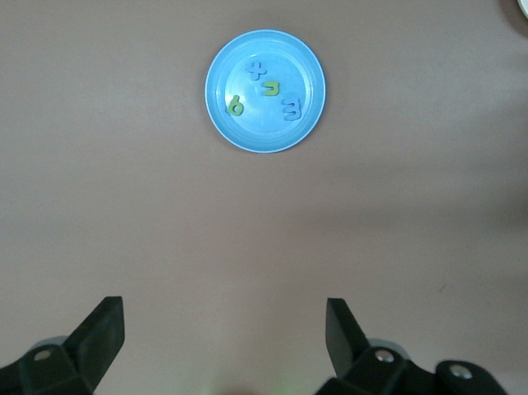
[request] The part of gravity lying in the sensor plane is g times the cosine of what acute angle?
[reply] 79°
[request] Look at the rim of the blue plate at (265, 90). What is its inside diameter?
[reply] 18.7cm
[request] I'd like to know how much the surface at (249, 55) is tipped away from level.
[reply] 10°
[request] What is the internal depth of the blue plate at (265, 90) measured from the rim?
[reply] 1.8cm
